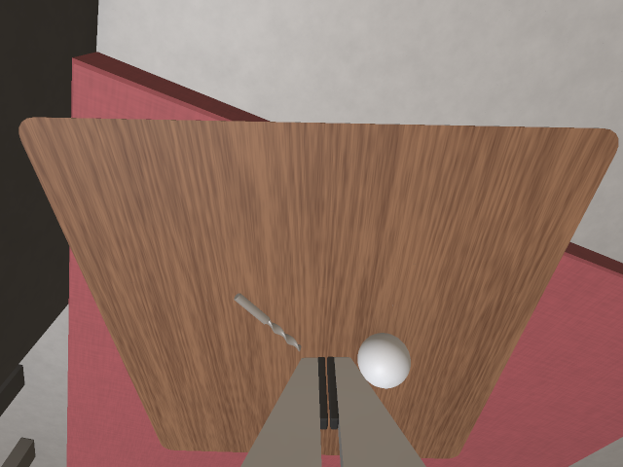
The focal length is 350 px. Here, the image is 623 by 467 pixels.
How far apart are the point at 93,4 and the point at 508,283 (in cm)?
97.7

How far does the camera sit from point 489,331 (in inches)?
11.71

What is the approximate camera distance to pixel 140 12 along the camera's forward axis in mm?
798

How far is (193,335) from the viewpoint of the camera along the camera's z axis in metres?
0.31

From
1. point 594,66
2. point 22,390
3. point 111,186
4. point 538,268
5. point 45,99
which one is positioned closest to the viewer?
point 111,186

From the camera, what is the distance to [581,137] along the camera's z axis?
0.669 feet

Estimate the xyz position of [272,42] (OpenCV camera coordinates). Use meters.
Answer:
(-0.093, -0.451, 0.825)

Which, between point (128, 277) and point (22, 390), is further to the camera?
point (22, 390)

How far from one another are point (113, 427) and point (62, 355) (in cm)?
142.6

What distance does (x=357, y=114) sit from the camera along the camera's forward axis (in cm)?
91.3

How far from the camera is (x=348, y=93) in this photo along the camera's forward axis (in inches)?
34.88

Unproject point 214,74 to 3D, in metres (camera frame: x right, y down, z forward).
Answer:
(-0.240, -0.394, 0.868)

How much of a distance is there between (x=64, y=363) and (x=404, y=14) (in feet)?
6.03

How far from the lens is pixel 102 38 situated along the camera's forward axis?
0.83 meters

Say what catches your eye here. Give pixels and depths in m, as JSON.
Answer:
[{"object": "ball", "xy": [384, 360], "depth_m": 0.268}]

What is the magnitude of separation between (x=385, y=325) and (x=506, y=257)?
108 millimetres

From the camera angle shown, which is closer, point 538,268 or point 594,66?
point 538,268

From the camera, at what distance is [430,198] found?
22.8 centimetres
